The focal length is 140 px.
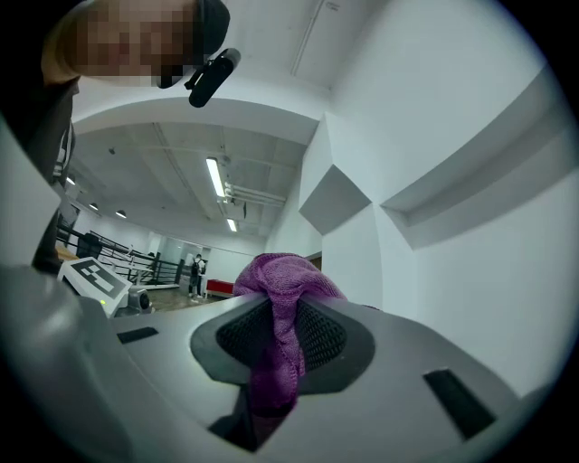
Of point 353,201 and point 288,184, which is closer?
point 353,201

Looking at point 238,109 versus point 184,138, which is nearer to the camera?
point 238,109

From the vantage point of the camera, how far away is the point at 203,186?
10.587 feet

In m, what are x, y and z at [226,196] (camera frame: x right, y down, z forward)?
(-1.333, -0.665, 2.934)

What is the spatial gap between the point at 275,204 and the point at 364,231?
2.64 m

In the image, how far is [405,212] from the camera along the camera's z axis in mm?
428

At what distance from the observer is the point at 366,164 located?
19.46 inches

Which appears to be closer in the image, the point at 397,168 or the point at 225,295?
the point at 397,168

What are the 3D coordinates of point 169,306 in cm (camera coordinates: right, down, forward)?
(-287.7, 201.3, 247.8)

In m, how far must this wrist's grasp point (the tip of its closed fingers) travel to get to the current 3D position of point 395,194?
0.47

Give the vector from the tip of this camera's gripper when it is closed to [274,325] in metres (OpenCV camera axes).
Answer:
(-0.001, 0.028, -0.012)

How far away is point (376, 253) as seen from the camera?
1.211ft

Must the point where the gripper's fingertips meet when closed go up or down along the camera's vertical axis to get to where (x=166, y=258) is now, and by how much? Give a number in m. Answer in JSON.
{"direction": "down", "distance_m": 1.121}

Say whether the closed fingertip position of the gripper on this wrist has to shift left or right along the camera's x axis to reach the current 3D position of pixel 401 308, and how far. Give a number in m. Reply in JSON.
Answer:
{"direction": "right", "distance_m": 0.359}

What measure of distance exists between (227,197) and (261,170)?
1048 millimetres

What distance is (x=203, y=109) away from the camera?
67.4cm

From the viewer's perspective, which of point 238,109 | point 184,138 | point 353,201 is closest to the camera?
point 353,201

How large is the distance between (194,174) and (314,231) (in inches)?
127.38

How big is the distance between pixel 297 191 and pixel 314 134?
115.8cm

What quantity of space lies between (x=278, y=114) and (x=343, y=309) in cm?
100.4

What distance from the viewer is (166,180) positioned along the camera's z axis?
3012mm

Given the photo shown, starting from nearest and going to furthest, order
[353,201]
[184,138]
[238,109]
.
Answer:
[353,201]
[238,109]
[184,138]

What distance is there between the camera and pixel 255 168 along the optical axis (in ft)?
8.54

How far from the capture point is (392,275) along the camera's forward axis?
335mm

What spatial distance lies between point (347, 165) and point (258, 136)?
6.529 ft

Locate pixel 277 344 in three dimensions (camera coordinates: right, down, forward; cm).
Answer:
(-0.6, 10.0, 9.2)

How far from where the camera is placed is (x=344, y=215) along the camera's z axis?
1.856 ft
